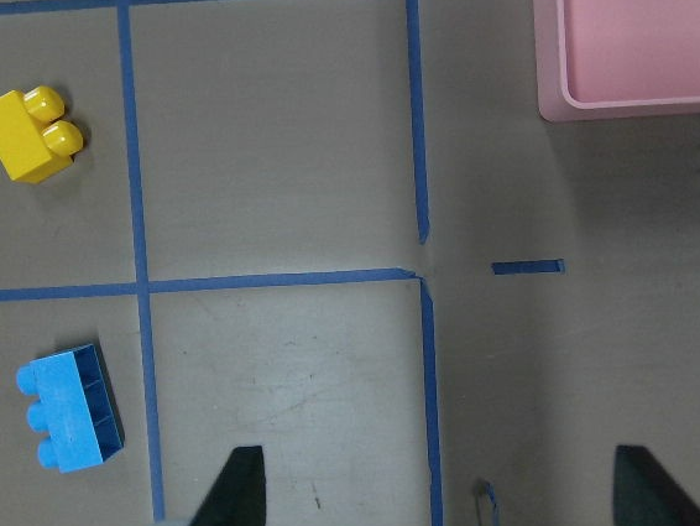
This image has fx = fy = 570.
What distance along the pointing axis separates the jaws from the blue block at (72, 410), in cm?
28.8 centimeters
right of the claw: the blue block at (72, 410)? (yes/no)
No
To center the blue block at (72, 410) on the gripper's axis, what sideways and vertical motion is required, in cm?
Left: 27.7 centimeters, then down: 10.6 centimeters
